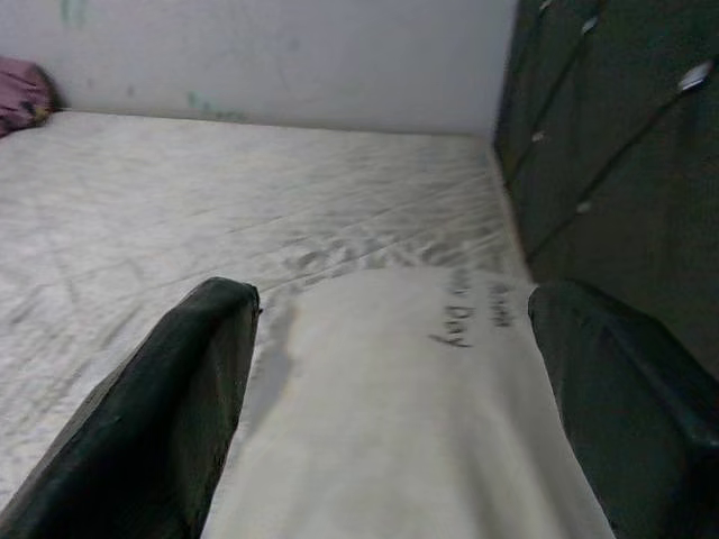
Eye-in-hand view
1. What's the camera's distance to the spot at 262,27 in inches?
About 44.9 inches.
2. What's the camera's distance to the spot at 512,127 in inches?
About 36.5 inches.
3. What's the camera's distance to the spot at 531,133 in inches?
About 31.0 inches.
4. What's the camera's distance to the spot at 55,197 in inches?
About 36.1 inches.
5. What's the camera's distance to the spot at 638,403 in inches?
About 2.7 inches.
